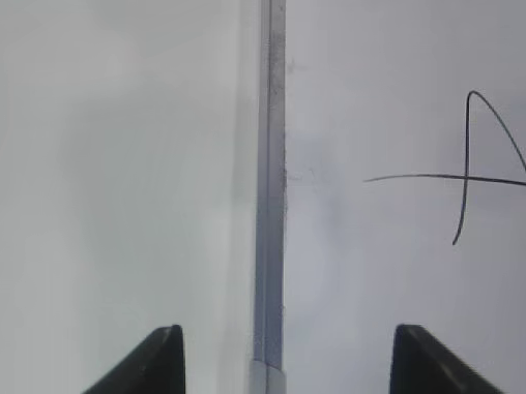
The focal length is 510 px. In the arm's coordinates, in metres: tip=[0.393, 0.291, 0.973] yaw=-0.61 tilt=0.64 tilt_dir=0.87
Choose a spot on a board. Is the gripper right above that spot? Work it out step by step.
Board: at (361, 276)
Where the gripper would land: (263, 365)
Error right in the picture ≈ 0.058 m
Error up in the picture ≈ 0.051 m
Picture right, in the arm's axes = (cos(yaw), sin(yaw)) = (cos(-0.61), sin(-0.61)) = (0.820, -0.573)
Picture up, in the arm's axes = (-sin(yaw), cos(yaw)) = (0.573, 0.820)
Move = error right × picture right + error up × picture up = 0.058 × (0.820, -0.573) + 0.051 × (0.573, 0.820) = (0.077, 0.009) m
Goal = tip + move = (0.393, 0.291) + (0.077, 0.009) = (0.470, 0.300) m
Distance to move = √(0.077² + 0.009²) = 0.078 m
Lined up (within 0.02 m)? 0.078 ≥ 0.02, so no
